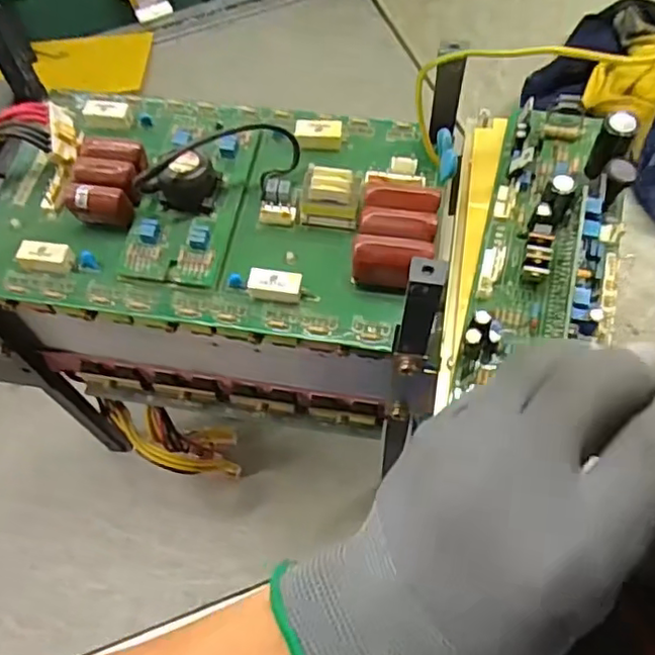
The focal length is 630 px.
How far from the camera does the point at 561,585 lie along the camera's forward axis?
152 mm

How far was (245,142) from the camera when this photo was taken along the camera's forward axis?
31.2 centimetres

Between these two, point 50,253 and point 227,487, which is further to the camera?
point 227,487

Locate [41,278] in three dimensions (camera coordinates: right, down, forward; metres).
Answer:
(-0.129, -0.021, 0.282)

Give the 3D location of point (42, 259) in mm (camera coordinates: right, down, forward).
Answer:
(-126, -29, 278)

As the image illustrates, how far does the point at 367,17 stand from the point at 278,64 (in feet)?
0.414

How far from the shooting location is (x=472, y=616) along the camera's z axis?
6.53 inches

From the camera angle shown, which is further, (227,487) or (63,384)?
(227,487)

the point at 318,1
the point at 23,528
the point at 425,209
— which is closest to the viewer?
the point at 425,209

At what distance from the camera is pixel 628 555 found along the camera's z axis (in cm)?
15.4

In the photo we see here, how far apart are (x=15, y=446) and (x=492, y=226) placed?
401 mm

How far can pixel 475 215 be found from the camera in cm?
30.6

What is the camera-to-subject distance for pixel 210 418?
49.0 centimetres

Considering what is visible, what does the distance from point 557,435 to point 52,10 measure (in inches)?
35.31

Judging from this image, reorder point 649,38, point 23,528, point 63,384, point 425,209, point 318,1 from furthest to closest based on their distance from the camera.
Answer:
point 318,1, point 649,38, point 23,528, point 63,384, point 425,209

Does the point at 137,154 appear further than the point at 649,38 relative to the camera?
No

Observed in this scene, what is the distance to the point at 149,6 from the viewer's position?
2.486 feet

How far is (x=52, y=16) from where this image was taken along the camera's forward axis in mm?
835

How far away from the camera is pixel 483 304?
0.281m

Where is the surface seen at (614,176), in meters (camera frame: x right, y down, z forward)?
(0.126, -0.066, 0.283)

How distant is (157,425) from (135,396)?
35 millimetres

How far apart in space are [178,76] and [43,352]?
1.436 ft

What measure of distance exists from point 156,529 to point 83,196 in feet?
0.918
